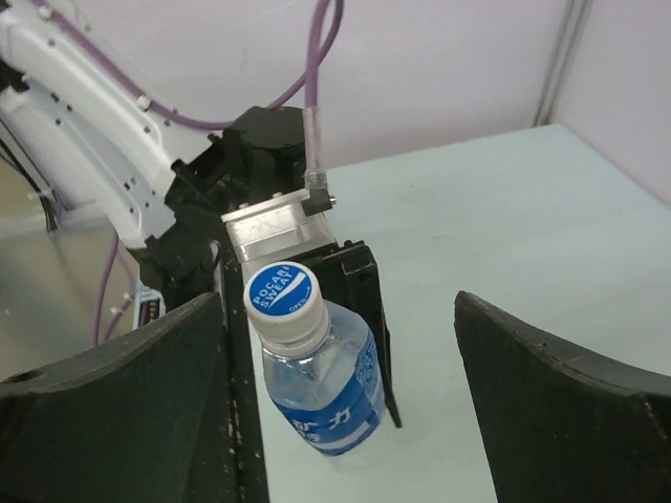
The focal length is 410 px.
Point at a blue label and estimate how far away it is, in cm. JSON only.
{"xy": [337, 429], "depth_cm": 20.7}
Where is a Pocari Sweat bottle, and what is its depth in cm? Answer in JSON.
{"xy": [320, 355], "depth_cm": 18.1}
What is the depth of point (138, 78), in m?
0.356
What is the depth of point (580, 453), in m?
0.072
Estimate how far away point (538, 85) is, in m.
0.859
